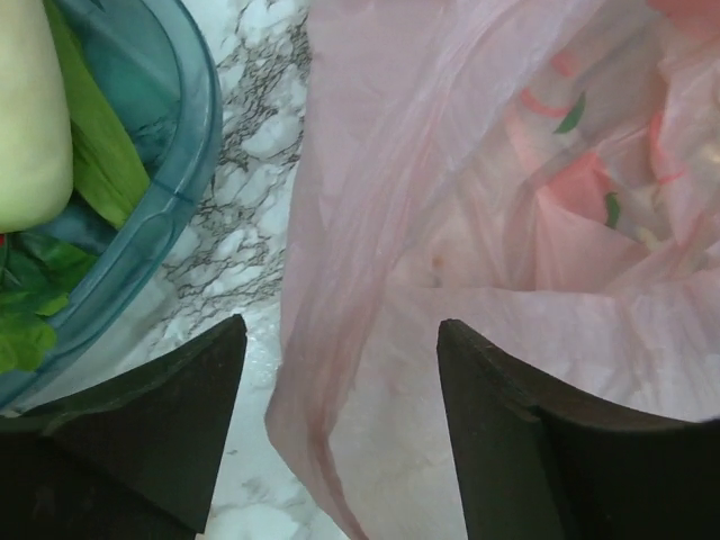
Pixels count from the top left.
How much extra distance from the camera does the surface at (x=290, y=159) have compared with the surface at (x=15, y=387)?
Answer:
9.0 cm
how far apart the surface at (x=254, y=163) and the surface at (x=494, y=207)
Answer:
16.2 cm
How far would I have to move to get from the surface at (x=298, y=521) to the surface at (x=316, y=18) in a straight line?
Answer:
33.1 cm
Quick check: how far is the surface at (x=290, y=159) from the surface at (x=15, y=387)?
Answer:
19.1 cm
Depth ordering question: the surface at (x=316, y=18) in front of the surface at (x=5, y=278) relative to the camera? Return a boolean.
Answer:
false
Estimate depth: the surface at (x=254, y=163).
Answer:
28.7 cm
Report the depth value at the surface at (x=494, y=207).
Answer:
29.6 cm
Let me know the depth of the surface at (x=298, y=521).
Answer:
28.6 cm
